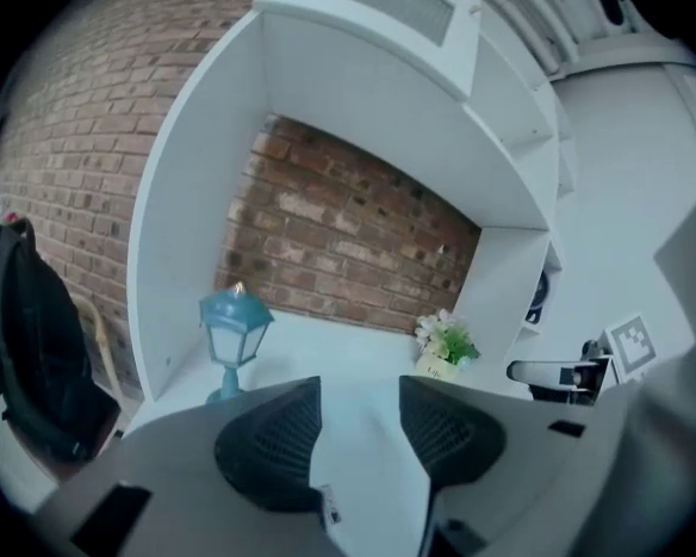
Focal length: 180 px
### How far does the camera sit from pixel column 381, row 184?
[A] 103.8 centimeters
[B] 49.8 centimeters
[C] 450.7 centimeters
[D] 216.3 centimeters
B

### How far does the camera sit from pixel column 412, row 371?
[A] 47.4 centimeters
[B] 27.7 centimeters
A

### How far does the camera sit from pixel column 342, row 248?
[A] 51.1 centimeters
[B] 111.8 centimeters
A

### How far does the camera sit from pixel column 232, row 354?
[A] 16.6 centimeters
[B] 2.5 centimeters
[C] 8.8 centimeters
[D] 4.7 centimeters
A

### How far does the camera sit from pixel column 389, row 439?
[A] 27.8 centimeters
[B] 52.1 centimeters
A

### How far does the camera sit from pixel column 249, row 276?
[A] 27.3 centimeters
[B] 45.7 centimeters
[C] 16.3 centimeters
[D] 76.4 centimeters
B

